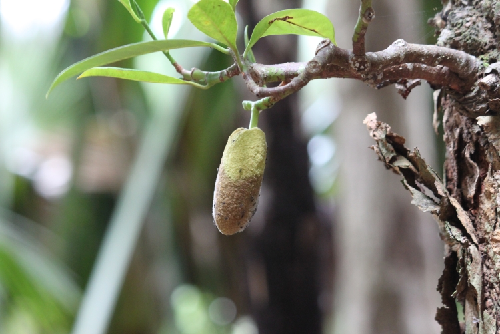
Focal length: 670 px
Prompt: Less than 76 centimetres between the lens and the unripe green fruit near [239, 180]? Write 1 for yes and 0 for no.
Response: 1

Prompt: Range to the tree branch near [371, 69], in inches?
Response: 11.5 inches.

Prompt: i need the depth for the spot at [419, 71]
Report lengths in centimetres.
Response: 32.0 centimetres.

